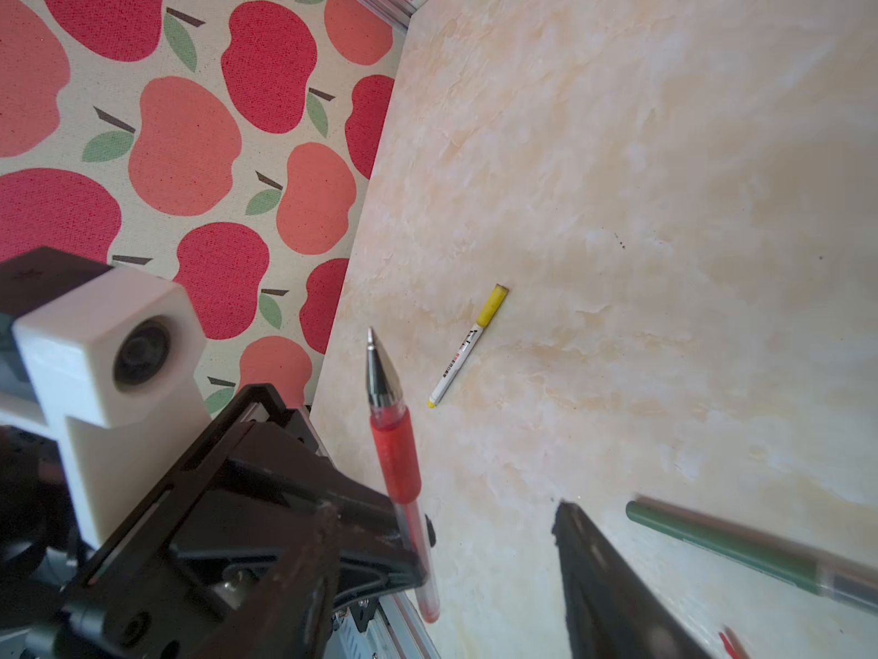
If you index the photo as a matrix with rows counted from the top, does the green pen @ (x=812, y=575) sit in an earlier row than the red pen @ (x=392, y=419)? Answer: no
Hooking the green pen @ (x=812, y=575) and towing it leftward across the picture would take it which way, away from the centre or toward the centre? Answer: toward the centre
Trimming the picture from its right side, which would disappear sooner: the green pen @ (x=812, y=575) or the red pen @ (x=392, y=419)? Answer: the green pen
